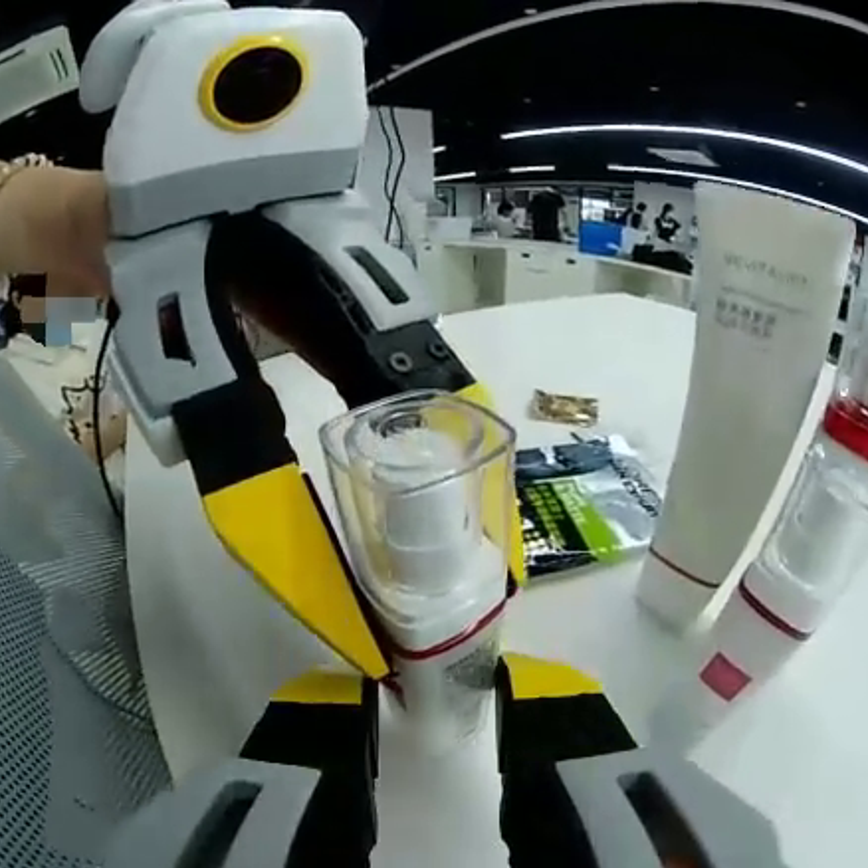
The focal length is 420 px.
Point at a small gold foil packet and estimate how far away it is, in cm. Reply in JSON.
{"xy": [559, 407], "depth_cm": 37.7}
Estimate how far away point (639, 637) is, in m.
0.171
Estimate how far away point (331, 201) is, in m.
0.111
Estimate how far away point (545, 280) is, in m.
2.604
